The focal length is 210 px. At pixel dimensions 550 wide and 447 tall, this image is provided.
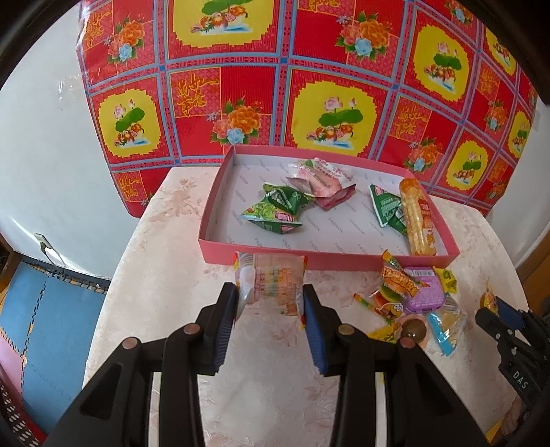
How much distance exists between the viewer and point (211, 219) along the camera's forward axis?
7.61 inches

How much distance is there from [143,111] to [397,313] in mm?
367

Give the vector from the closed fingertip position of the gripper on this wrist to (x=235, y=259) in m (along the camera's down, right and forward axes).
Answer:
(-0.019, -0.019, 0.001)

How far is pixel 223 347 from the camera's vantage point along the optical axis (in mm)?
79

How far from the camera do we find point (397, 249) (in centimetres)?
20.3

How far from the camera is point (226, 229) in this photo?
0.206 meters

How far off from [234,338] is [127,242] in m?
0.468

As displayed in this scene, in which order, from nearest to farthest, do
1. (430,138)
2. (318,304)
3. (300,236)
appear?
(318,304), (300,236), (430,138)

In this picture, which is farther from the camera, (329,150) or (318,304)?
(329,150)

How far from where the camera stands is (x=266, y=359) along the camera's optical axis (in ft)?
0.428

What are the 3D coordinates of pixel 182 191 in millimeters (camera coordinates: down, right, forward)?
(-53, -104, 241)

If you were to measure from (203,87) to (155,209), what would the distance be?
0.516ft

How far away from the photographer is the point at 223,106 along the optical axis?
22.2 cm

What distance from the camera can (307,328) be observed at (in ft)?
0.321

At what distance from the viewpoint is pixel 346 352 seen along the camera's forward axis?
0.217 feet

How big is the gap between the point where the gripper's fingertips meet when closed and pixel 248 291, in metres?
0.027

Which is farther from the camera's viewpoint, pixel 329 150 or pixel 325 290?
pixel 329 150

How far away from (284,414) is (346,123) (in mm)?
313

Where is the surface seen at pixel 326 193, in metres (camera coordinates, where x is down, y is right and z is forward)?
(-0.044, 0.064, 0.213)

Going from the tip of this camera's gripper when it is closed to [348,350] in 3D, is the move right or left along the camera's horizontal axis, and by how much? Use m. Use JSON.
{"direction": "right", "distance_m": 0.030}

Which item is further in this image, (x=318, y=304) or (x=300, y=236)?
(x=300, y=236)

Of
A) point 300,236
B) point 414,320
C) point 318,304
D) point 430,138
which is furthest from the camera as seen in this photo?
point 430,138

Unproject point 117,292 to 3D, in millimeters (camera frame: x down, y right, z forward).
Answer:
(52, -132, 148)

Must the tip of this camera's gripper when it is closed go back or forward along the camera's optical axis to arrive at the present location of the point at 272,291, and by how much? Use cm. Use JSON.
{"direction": "back", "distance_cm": 2.4}

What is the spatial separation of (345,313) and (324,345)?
9.9 centimetres

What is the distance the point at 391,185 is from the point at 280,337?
0.938ft

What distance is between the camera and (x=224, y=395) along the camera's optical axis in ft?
0.363
